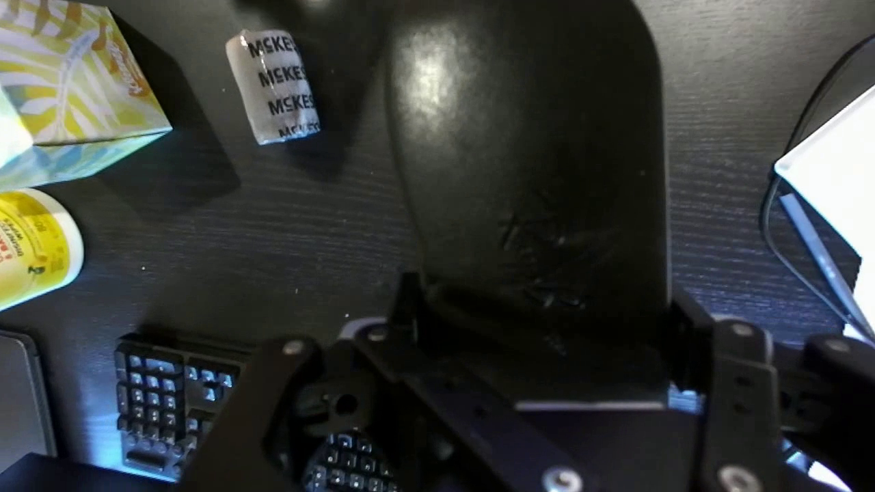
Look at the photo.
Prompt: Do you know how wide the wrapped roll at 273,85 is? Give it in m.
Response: 0.050

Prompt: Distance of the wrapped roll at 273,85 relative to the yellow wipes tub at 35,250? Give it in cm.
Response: 29.0

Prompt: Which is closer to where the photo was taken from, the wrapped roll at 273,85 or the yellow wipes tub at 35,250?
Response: wrapped roll

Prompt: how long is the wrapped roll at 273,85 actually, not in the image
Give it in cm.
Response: 7.9

